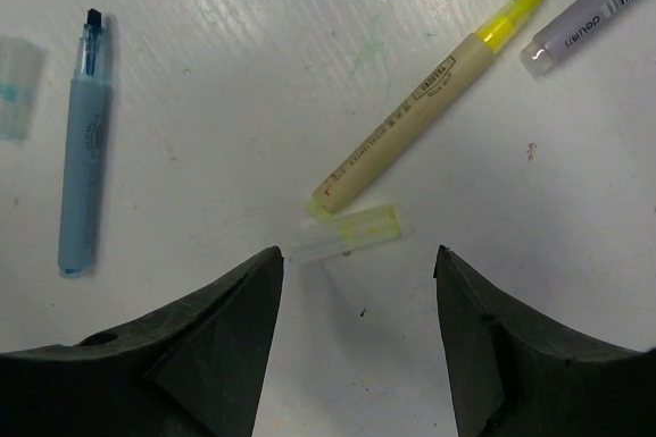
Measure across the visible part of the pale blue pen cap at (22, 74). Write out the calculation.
Physical span ≈ 3.9 cm
Edges: (22, 39), (22, 140)
Span in pixels = 140 - 39 = 101 px
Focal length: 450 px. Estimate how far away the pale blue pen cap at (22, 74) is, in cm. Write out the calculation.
Distance = focal length · physical span / span in pixels = 450 · 3.9 / 101 = 17.4 cm
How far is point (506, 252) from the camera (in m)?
0.16
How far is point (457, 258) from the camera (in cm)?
13.7
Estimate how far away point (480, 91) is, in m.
0.15
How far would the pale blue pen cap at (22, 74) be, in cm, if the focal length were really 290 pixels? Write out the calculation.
Distance = focal length · physical span / span in pixels = 290 · 3.9 / 101 = 11.2 cm
